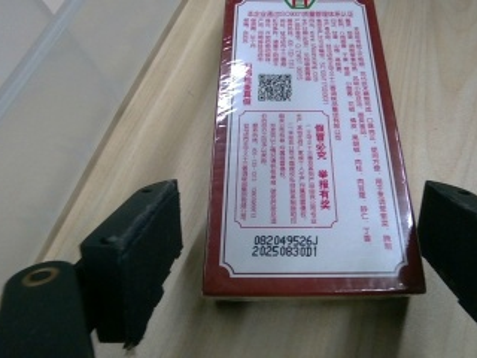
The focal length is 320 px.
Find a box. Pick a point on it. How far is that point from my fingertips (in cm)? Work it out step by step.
Where the fingertips would meet: pixel (300, 197), depth ≈ 11.2 cm
Box: pixel (312, 236), depth ≈ 8.8 cm
Forward = object depth - fingertip depth = 8.8 - 11.2 = -2.4 cm
Right of the fingertips ≈ 0.1 cm
Down from the fingertips ≈ 0.9 cm
Distance = sqrt(forward^2 + right^2 + down^2) = sqrt((-2.4)^2 + 0.1^2 + 0.9^2) = 2.6 cm
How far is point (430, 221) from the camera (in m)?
0.08
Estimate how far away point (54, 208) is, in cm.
10.3
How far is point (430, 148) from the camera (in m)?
0.13
